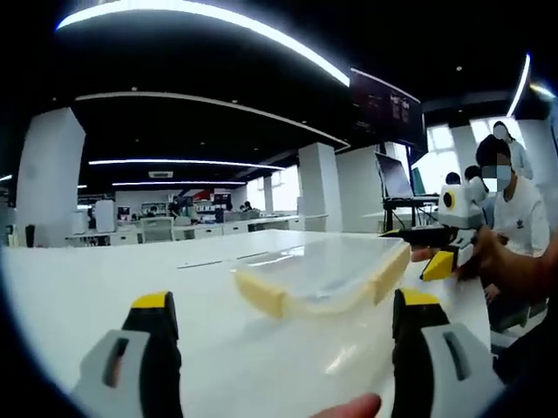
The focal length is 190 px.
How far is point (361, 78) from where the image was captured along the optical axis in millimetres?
687

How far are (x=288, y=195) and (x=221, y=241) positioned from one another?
15.349ft

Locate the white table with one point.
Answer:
(105, 279)

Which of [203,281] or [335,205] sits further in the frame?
[335,205]

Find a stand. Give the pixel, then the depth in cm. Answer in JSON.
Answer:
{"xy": [392, 178], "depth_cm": 82.1}

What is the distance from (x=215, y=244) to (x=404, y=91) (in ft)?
4.39

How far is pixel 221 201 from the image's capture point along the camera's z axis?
5237 millimetres

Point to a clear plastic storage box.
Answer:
(324, 272)

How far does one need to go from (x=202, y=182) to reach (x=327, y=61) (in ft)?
17.21

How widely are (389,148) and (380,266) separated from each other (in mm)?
4924

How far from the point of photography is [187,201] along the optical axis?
5.12 metres

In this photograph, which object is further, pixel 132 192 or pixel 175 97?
pixel 132 192

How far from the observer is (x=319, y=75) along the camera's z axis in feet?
7.35

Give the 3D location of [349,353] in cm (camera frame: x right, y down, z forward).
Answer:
(5.7, 12.7, 11.6)

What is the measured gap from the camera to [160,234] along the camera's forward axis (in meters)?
1.85

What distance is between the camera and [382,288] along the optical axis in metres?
0.11

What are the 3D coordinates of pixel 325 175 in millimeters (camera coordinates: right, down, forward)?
(1019, -807, 4346)

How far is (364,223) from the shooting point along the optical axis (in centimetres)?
447.2

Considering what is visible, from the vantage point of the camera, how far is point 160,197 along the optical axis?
5184 mm
